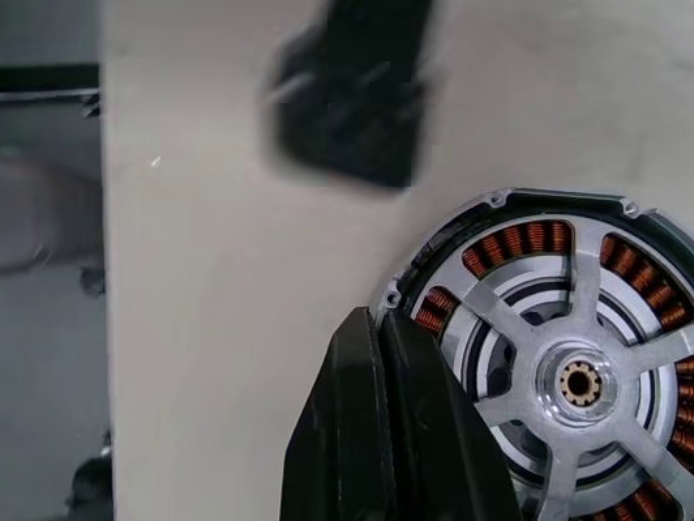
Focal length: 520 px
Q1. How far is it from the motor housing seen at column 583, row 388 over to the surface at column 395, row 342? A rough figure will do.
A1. 4 cm

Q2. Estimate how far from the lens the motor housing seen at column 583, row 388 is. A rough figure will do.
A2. 10 cm

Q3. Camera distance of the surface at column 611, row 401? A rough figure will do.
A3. 10 cm

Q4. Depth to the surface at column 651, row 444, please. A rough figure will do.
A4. 10 cm

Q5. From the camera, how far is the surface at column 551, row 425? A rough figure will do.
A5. 10 cm

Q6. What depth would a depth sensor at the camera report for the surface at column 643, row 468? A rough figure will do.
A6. 10 cm

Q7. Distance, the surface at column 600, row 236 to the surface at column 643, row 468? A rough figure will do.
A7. 5 cm

